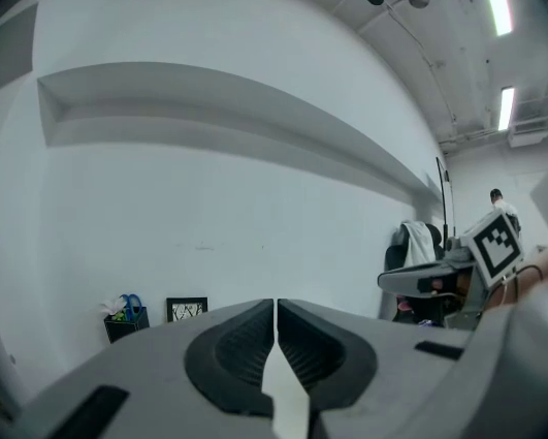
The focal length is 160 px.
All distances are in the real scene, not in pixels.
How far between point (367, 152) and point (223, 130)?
26.28 inches

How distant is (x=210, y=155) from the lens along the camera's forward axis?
42.7 centimetres

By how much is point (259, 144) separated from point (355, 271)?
718 millimetres

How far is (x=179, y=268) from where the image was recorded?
0.375 meters

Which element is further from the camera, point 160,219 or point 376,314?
point 376,314

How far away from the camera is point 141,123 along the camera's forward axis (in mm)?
331

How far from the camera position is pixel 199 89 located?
33.4 cm

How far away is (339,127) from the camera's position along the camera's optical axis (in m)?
0.512

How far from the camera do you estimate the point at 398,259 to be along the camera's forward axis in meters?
0.814

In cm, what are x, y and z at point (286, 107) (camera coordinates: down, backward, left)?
(-35.5, -43.1, -4.0)

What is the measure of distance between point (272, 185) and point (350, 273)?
552mm

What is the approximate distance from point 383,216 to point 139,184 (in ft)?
3.845

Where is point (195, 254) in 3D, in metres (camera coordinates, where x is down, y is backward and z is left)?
(0.098, -0.398, 0.217)

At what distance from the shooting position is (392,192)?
3.127 ft

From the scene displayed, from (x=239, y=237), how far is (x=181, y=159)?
286mm

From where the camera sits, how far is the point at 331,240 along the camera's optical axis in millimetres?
632

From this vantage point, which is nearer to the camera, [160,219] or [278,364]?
[160,219]

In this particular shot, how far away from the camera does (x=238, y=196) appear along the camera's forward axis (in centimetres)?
46.3

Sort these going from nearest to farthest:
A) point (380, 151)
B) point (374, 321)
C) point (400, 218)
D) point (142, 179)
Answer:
point (374, 321) < point (142, 179) < point (380, 151) < point (400, 218)

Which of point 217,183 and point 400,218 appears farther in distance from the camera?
point 400,218

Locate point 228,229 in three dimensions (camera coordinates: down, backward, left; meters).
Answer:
(0.030, -0.445, 0.133)

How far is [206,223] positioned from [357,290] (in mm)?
778

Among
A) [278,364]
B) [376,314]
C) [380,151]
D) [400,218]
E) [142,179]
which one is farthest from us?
[400,218]
